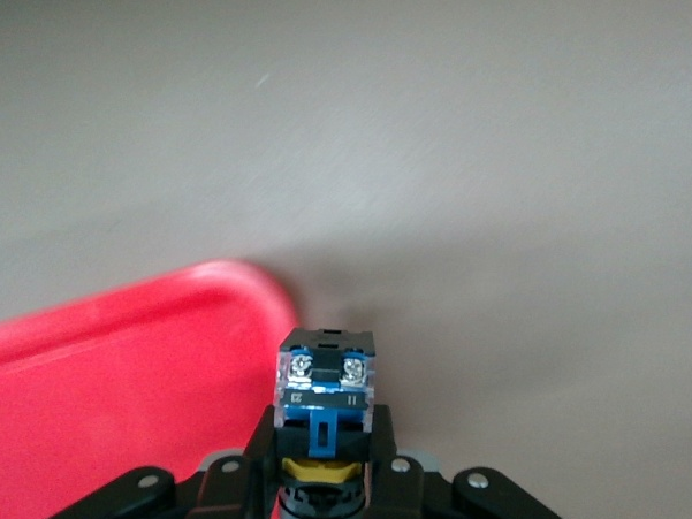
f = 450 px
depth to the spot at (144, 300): 22 cm
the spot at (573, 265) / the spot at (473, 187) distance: 7 cm
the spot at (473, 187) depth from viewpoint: 25 cm
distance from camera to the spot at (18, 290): 25 cm
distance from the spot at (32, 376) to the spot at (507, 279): 27 cm
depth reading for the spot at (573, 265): 25 cm
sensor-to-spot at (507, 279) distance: 25 cm
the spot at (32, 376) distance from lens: 25 cm
